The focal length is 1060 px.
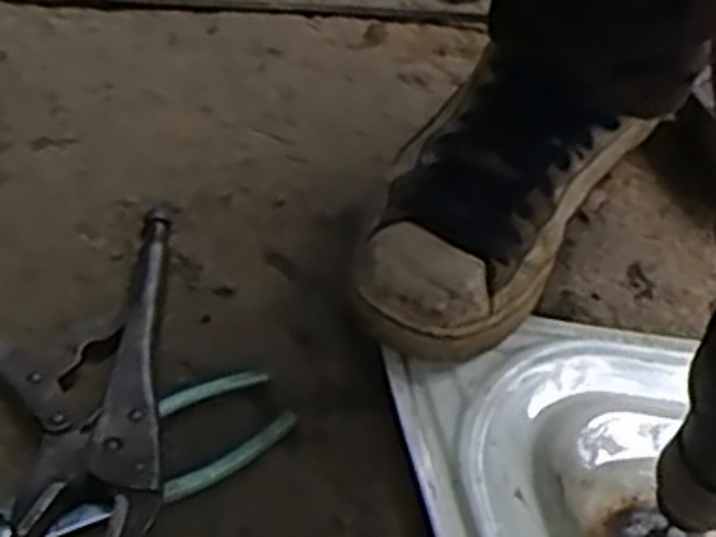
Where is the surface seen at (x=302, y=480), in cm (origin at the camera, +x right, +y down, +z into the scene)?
(-2.8, 10.7, 53.1)

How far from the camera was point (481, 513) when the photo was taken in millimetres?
509

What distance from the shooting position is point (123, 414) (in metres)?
0.514

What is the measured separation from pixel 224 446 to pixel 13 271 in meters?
0.164

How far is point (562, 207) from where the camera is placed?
58.9 centimetres

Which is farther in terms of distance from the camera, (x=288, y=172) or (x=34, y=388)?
(x=288, y=172)

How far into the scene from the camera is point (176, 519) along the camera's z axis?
0.506 meters

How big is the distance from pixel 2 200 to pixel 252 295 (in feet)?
0.542

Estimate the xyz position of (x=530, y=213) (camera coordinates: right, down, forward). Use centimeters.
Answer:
(9.3, -3.0, 57.5)

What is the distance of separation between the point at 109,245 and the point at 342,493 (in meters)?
0.205

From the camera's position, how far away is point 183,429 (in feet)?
1.751

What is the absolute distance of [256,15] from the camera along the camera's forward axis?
742 millimetres

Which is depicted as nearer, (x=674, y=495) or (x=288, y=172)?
(x=674, y=495)

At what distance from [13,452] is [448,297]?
0.764 ft

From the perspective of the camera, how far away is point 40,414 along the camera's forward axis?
0.518 metres

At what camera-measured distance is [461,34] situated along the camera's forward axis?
0.744m

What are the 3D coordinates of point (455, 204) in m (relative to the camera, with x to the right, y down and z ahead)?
(0.053, -0.035, 0.577)

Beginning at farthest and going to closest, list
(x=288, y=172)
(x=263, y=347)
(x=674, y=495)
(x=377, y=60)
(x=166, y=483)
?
(x=377, y=60) → (x=288, y=172) → (x=263, y=347) → (x=166, y=483) → (x=674, y=495)

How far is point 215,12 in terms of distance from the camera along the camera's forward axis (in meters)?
0.742

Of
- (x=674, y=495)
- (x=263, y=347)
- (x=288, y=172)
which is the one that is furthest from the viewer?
(x=288, y=172)

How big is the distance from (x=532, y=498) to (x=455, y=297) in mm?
106

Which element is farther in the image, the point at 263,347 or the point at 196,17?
the point at 196,17

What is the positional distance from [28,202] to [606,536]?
0.378m
